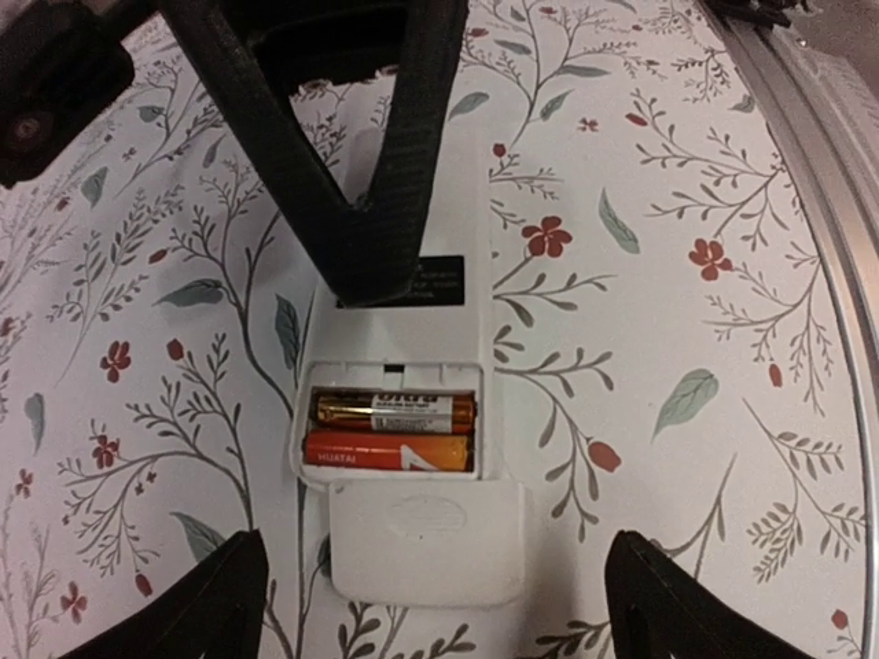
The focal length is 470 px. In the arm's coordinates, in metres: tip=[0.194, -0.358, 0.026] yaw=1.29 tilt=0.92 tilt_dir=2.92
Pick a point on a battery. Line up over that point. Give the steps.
Battery: at (349, 449)
Going straight down, the gripper lands at: (441, 563)
Gap right in the image ≈ -0.024 m
Gap up in the image ≈ 0.029 m
Image right, in the arm's axes = (cos(yaw), sin(yaw)) = (cos(1.29), sin(1.29)) = (0.277, 0.961)
Image up, in the arm's axes = (-sin(yaw), cos(yaw)) = (-0.961, 0.277)
Move = gap right * image right + gap up * image up = -0.024 * (0.277, 0.961) + 0.029 * (-0.961, 0.277) = (-0.035, -0.015) m
Target = tip + move = (0.194, -0.358) + (-0.035, -0.015) = (0.159, -0.373) m
Length of the move = sqrt((-0.035)^2 + (-0.015)^2) = 0.038 m
Lined up before moving (within 0.02 m)? 0.038 >= 0.02, so no
